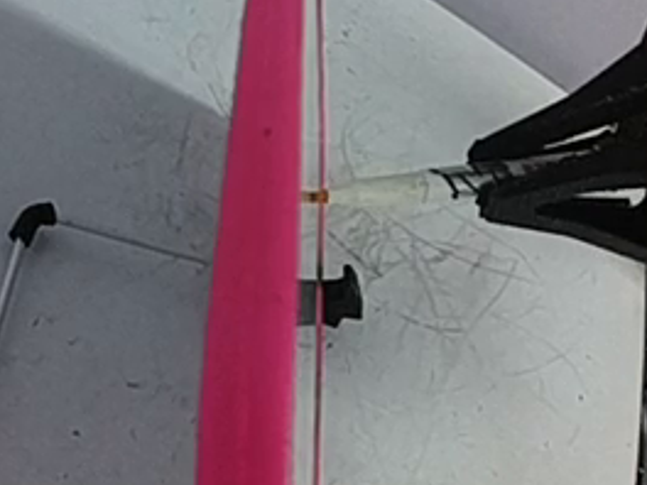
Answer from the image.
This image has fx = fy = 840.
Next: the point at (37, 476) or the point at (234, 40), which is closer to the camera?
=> The point at (37, 476).
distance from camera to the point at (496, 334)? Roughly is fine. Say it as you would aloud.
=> Forty-nine centimetres.
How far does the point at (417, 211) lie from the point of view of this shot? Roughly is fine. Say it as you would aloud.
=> Fifty-two centimetres.
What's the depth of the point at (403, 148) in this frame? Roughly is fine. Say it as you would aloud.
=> Fifty-six centimetres.
